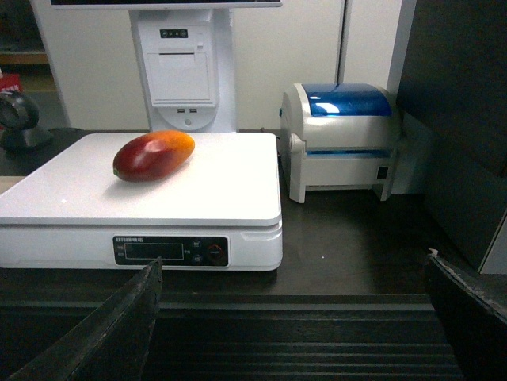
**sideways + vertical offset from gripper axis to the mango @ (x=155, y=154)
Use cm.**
Left 14.3 cm, down 8.3 cm

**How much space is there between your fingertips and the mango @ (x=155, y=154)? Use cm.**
~33.5 cm

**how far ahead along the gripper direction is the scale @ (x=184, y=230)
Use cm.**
~21.4 cm

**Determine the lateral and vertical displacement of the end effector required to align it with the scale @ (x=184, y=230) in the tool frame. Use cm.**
Left 9.8 cm, down 14.2 cm

